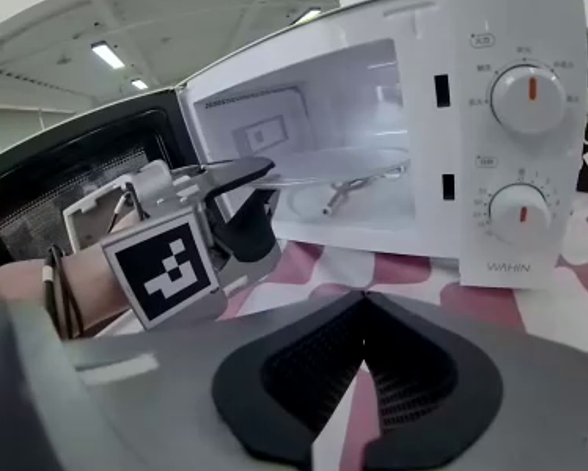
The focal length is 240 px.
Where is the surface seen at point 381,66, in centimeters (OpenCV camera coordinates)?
(13.8, -29.6, 33.0)

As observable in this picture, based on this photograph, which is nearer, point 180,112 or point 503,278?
point 503,278

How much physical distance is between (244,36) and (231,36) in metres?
0.21

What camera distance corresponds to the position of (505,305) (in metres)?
0.15

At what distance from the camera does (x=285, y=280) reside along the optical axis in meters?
0.30

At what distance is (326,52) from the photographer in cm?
15.2

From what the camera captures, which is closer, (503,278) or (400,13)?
(400,13)

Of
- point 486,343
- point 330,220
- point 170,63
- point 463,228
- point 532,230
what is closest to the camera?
point 486,343

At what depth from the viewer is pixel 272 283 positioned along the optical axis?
0.30m

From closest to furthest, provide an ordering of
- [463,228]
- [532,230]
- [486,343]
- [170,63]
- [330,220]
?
[486,343]
[532,230]
[463,228]
[330,220]
[170,63]

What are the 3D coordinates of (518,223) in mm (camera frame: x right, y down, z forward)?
(133, -1, 103)

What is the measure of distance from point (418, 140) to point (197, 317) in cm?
19.7

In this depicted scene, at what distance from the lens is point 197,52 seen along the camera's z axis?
3546mm

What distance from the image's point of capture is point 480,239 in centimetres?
14.1

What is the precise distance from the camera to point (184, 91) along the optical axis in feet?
0.94

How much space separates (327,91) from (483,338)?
19.29 inches

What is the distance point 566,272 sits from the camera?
0.437 feet

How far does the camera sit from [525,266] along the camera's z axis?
0.421ft

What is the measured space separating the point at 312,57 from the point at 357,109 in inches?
11.69

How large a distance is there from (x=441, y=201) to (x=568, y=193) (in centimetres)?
10.0

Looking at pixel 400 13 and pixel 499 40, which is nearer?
pixel 499 40

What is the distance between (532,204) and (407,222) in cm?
13.4

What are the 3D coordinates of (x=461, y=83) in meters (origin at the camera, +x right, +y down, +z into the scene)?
(0.088, -0.082, 0.090)
